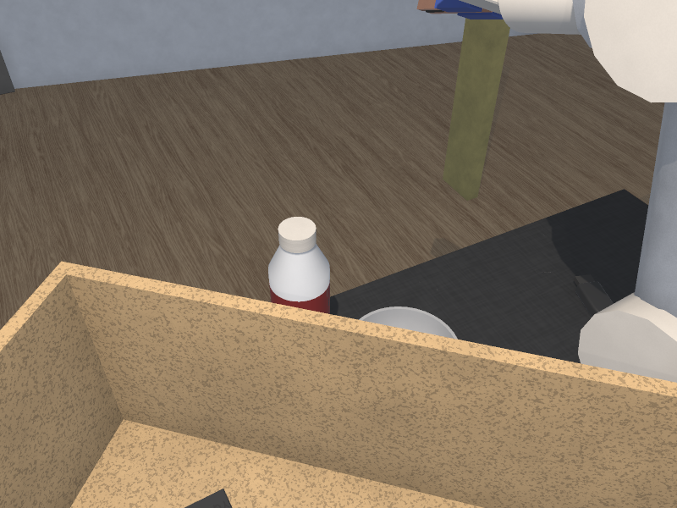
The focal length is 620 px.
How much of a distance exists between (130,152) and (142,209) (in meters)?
0.382

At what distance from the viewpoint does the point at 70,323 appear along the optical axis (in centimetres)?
42.1

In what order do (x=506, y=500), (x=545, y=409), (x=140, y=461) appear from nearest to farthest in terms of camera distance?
(x=545, y=409) → (x=506, y=500) → (x=140, y=461)

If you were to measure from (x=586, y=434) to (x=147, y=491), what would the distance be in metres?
0.319

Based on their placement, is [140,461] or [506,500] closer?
[506,500]

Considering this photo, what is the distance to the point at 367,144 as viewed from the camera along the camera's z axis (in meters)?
2.459

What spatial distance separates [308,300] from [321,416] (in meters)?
0.106

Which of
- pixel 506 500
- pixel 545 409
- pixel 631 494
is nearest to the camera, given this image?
pixel 545 409

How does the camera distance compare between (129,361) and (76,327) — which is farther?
(129,361)

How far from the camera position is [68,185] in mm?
2235

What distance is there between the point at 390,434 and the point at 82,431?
22.8 cm

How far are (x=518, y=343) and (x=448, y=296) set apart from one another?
0.275 ft

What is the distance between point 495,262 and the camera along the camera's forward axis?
2.202 ft

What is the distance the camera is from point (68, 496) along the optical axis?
45.6cm

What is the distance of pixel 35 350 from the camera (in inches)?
15.30

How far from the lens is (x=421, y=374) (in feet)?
1.247

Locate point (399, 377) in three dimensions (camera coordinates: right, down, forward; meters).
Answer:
(0.038, 0.077, 0.387)

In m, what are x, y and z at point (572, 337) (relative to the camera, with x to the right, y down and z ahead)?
(0.224, 0.080, 0.592)

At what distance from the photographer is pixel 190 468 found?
48.5 centimetres

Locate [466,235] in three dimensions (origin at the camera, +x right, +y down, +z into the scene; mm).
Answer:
(422, -60, 2040)

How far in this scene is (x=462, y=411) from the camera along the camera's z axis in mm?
393

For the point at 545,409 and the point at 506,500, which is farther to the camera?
the point at 506,500

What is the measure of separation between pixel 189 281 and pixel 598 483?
62.69 inches
